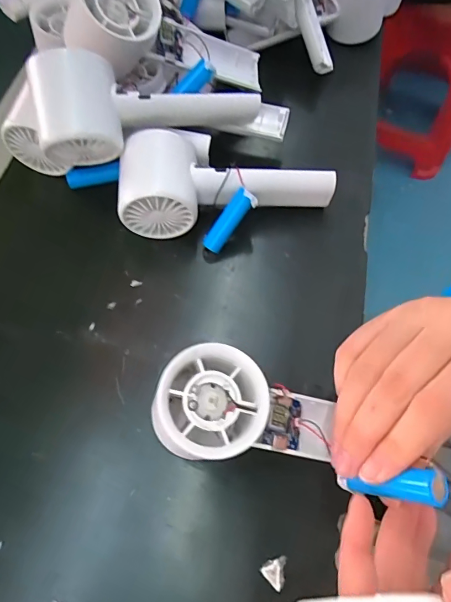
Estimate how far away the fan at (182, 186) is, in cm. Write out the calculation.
Endpoints: (118, 179), (335, 191)
Real span ≈ 15.9 cm
Span in the image = √((335 − 118)² + (191 − 179)²) = 217 px
Focal length ≈ 420 px
Distance = focal length × real span / span in the image = 420 × 15.9 / 217 = 30.8 cm
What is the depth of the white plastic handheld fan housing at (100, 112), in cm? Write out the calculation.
Endpoints: (38, 126), (260, 96)
Real span ≈ 16.5 cm
Span in the image = √((260 − 38)² + (126 − 96)²) = 224 px
Distance = focal length × real span / span in the image = 420 × 16.5 / 224 = 30.9 cm
